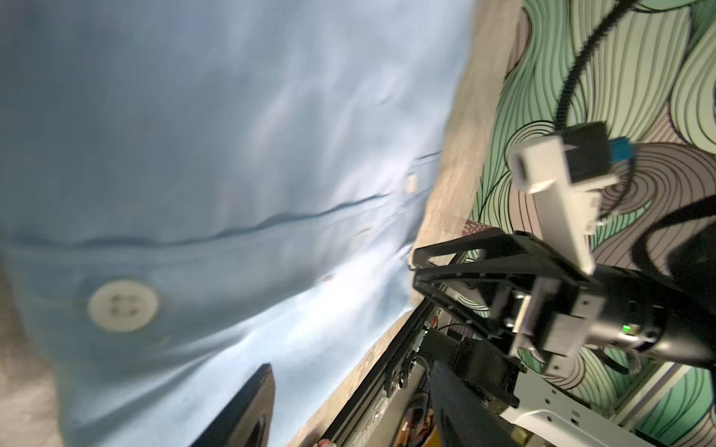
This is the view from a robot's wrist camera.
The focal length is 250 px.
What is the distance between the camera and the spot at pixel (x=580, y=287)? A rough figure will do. 15 centimetres
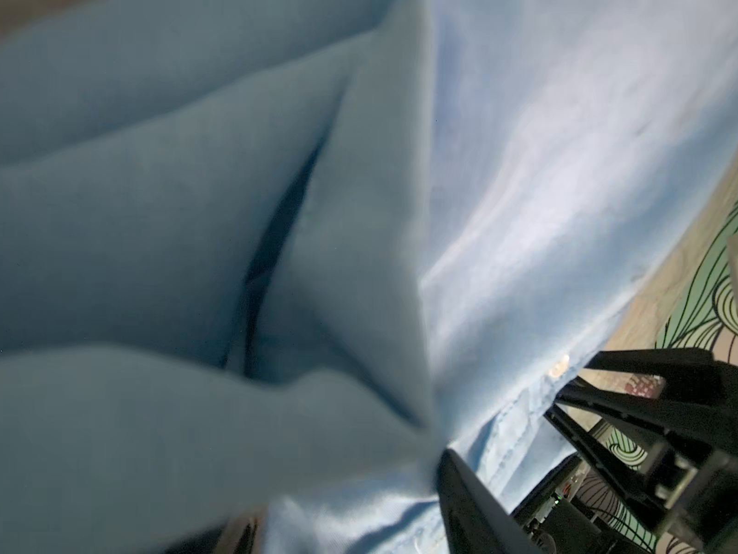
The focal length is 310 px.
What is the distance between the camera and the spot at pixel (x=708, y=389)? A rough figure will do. 17 centimetres
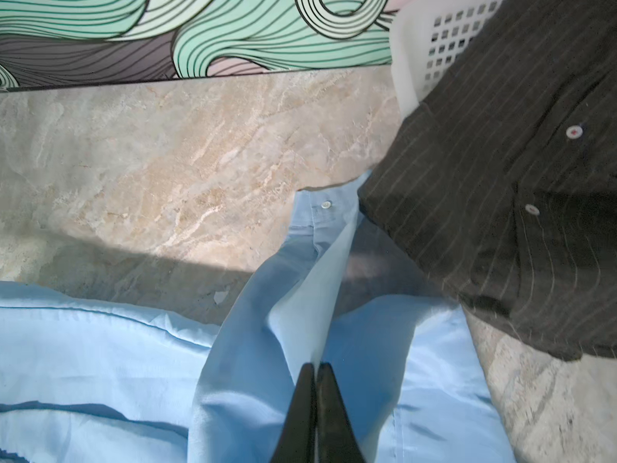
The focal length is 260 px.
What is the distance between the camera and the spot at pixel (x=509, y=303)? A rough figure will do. 18 centimetres
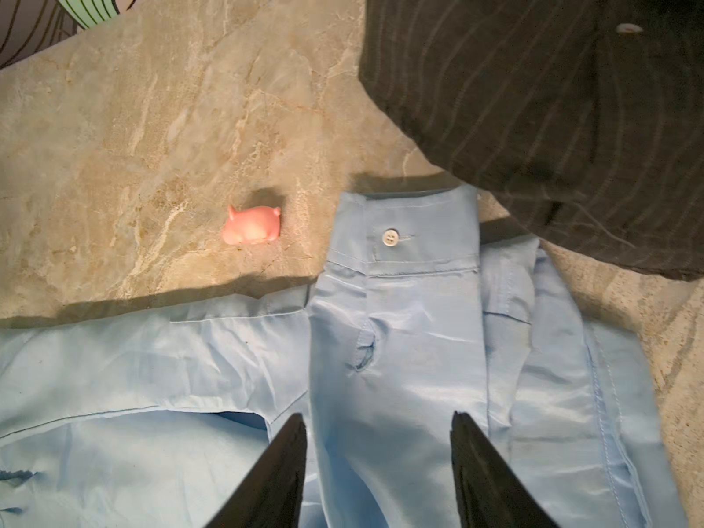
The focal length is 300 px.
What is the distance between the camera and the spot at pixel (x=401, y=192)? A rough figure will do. 22 centimetres
